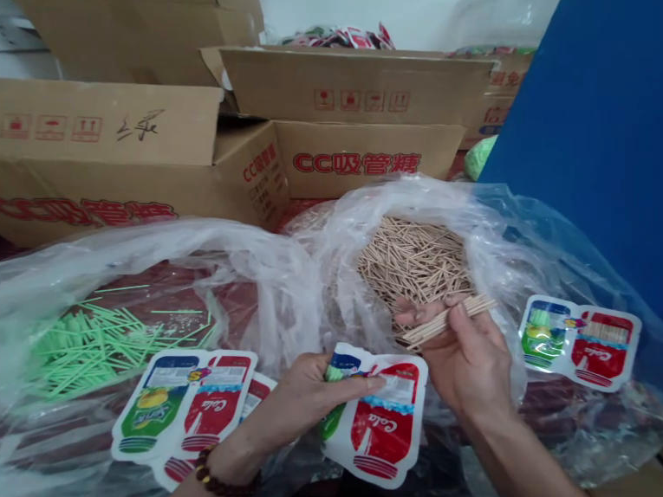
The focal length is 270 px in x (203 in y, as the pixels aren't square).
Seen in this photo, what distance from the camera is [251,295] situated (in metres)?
0.478

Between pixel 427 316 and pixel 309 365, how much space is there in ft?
0.407

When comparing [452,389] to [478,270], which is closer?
[452,389]

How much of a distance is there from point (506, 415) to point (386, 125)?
0.625 metres

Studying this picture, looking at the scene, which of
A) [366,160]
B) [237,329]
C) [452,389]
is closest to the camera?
[452,389]

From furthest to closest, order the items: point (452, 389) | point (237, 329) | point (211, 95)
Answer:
point (237, 329)
point (211, 95)
point (452, 389)

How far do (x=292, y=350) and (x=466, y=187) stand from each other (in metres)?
0.418

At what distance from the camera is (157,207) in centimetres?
44.6

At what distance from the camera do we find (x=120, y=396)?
0.366 meters

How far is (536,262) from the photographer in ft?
1.217

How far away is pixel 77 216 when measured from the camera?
49.0cm

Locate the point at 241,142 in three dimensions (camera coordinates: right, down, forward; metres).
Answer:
(-0.141, -0.225, 0.442)

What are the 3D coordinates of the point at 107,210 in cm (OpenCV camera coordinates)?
(-35.3, -8.0, 46.8)

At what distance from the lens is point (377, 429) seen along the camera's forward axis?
24.6 cm

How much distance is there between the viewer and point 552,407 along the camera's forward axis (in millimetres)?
322

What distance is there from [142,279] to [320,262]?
0.357m

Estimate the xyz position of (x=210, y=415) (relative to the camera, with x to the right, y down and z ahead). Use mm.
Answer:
(-135, 251, 329)

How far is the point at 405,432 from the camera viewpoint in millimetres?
239

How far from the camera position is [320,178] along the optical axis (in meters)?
0.689

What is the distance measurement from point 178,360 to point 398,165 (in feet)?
2.100

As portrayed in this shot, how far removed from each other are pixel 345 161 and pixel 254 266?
0.411 metres

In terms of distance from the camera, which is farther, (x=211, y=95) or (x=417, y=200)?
(x=417, y=200)
